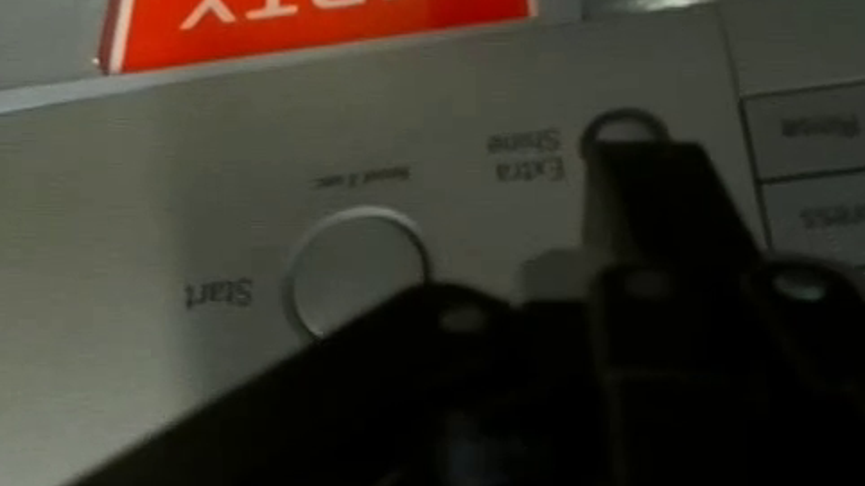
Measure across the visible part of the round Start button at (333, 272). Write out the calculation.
Real span ≈ 2.3 cm
Opposite edges: (282, 301), (417, 226)
Apparent span = √((417 - 282)² + (301 - 226)²) = 154 px
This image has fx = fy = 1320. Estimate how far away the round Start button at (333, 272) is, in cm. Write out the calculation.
Depth = focal length · real span / apparent span = 1320 · 2.3 / 154 = 19.7 cm
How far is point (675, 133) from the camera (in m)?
0.197
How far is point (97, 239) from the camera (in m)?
0.209
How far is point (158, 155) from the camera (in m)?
0.216
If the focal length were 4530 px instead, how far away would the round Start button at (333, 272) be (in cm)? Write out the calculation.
Depth = focal length · real span / apparent span = 4530 · 2.3 / 154 = 67.7 cm
